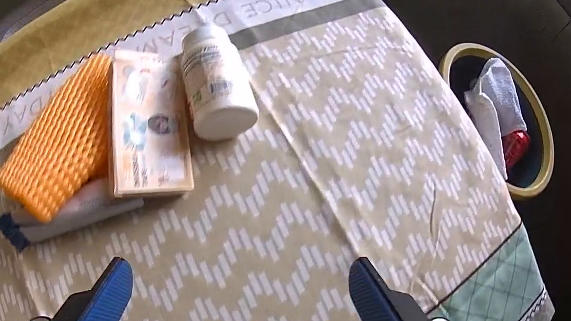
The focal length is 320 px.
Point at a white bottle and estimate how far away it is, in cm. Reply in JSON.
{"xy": [215, 85], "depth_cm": 20.1}
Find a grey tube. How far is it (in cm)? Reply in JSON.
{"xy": [74, 221], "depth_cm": 20.6}
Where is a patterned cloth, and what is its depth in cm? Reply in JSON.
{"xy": [294, 203], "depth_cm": 22.6}
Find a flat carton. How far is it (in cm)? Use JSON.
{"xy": [148, 124], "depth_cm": 21.1}
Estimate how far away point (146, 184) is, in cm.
20.0
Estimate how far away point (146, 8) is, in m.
0.28
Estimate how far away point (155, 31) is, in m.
0.27
